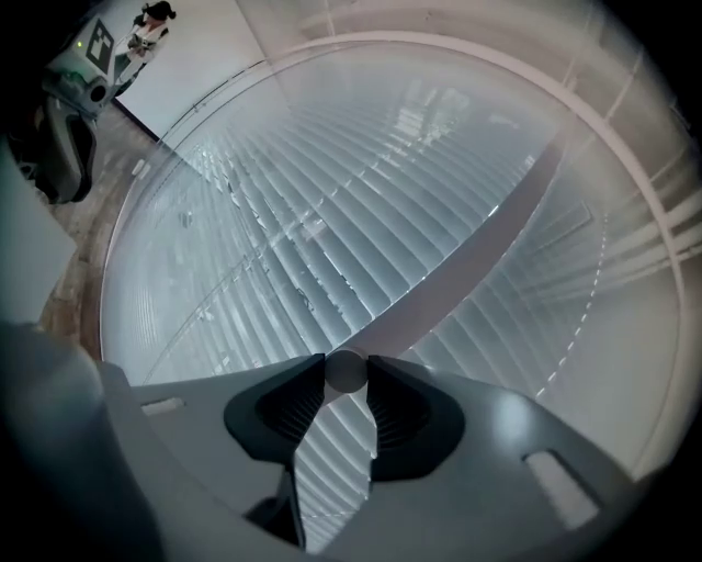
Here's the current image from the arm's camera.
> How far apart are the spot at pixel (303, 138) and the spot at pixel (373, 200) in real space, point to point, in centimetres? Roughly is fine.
20 centimetres.
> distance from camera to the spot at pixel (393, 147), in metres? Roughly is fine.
0.21 metres.
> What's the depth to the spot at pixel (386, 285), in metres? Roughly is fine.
0.16 metres.
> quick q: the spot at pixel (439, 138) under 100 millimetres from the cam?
Nope.
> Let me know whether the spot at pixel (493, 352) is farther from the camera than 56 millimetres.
Yep.
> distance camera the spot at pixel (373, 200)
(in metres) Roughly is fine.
0.19 metres.
